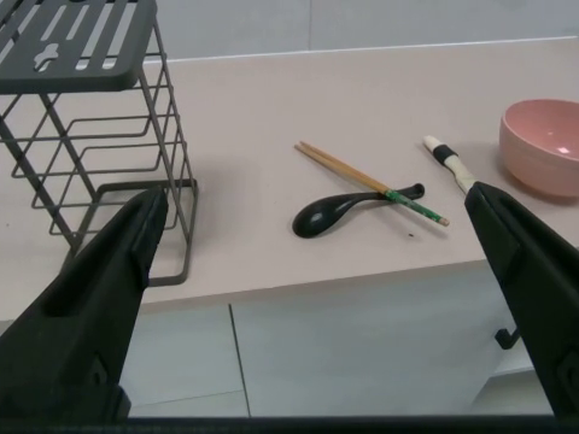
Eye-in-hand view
Q: What's the depth of the surface at <74, 118> in this frame, in cm? Digits only.
A: 61.7
Q: Can you see whether the surface at <399, 157> or the surface at <234, 238> is farther from the camera?
A: surface at <399, 157>
Q: distance from camera to the surface at <88, 130>, in cm? Digits only.
A: 58.9
Q: Which one is more in the foreground, the surface at <450, 194> or the surface at <339, 282>?
A: surface at <339, 282>
Q: i need the depth for the surface at <338, 262>
In cm, please. Digits only.
A: 38.6
Q: Please give distance of the surface at <339, 282> from the surface at <399, 157>. In cm, please. Digits only.
A: 23.1
Q: Quick check: how far is the surface at <74, 118> from the surface at <234, 238>, in cm? Digits only.
A: 38.6
